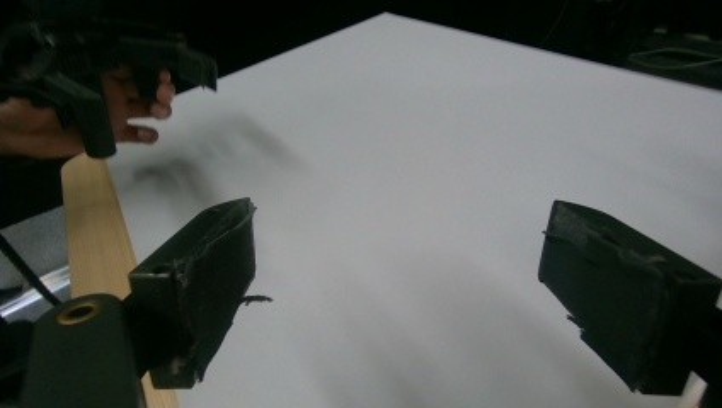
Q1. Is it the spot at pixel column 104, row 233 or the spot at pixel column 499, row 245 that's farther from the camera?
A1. spot at pixel column 104, row 233

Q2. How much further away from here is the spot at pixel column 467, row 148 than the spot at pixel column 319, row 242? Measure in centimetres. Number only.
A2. 5.7

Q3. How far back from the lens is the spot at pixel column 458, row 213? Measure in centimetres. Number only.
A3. 28.0

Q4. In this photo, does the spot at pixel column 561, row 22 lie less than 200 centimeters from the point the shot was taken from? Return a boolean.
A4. True

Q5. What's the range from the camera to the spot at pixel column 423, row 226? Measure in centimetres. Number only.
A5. 27.5

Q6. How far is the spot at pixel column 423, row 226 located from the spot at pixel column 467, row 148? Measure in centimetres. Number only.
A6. 10.5

